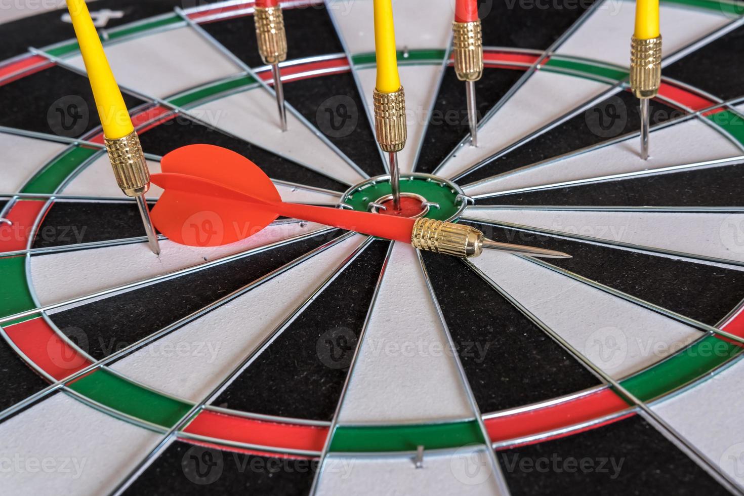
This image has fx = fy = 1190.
depth of the red dart shaft located at column 293, row 210
Answer in centimetres. No need to be exact.
It's roughly 31 centimeters from the lens.

What is the true 3D distance from the red dart shaft located at column 293, row 210 to the gold knurled dart barrel located at column 446, row 238? Answer in centimetres. No need to be exact.
It's about 5 centimeters.

Judging by depth only, is point column 601, row 17 nearer to the viewer than the silver dart shaft located at column 523, row 250?
no

how far apart point column 47, row 246 and the silver dart shaft located at column 523, row 250
Answer in centimetres. No need to be exact.
13 centimeters or so.

Need depth of the gold knurled dart barrel located at column 446, row 238 from the camera. Answer in centimetres. No need to be exact.
Around 28 centimeters.

I'd like the distance from the camera to point column 174, row 310. Answer in centimetres. No need to be exact.
Approximately 29 centimeters.

